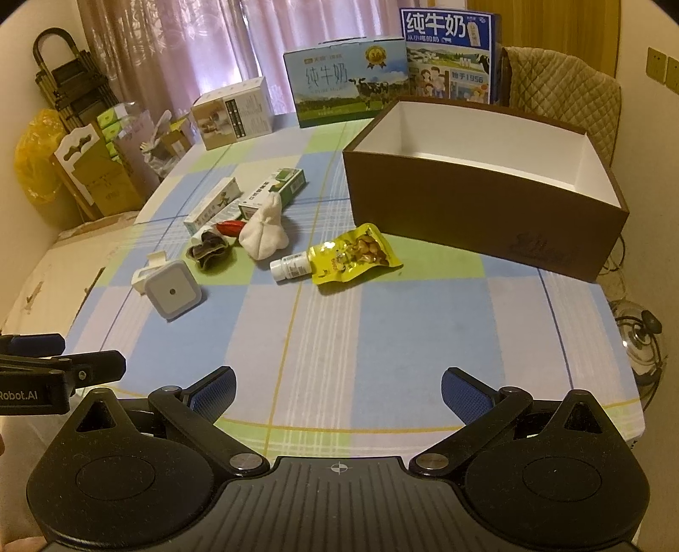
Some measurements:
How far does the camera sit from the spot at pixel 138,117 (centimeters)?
roughly 111.1 centimeters

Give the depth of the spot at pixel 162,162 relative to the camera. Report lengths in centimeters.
roughly 114.0 centimeters

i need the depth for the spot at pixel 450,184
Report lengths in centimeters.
roughly 31.9 centimeters

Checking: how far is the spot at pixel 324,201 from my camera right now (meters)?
roughly 0.493 meters

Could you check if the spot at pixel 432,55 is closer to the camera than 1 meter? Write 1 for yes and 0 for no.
1

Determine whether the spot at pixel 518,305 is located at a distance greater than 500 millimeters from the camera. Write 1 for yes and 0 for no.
0

